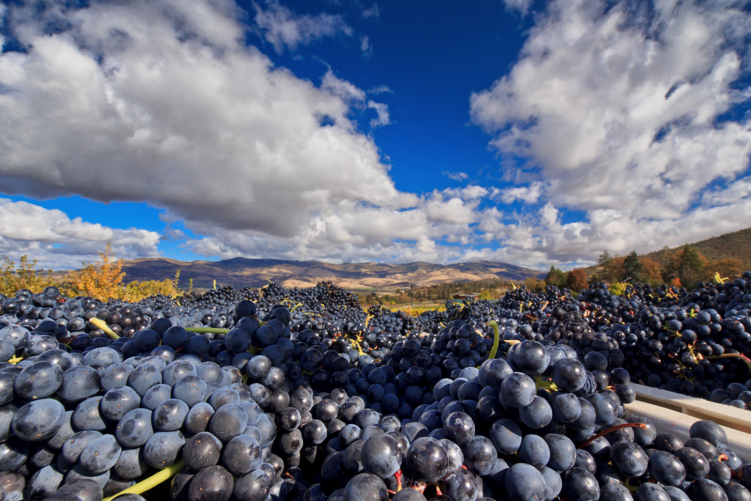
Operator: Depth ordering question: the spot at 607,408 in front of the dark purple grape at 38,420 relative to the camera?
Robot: nope
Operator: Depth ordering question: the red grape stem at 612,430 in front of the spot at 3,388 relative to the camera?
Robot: nope
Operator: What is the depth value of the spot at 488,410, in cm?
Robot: 10.9cm
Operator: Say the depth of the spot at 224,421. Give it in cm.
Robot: 10.1cm
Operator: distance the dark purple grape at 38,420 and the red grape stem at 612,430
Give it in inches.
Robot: 6.3in
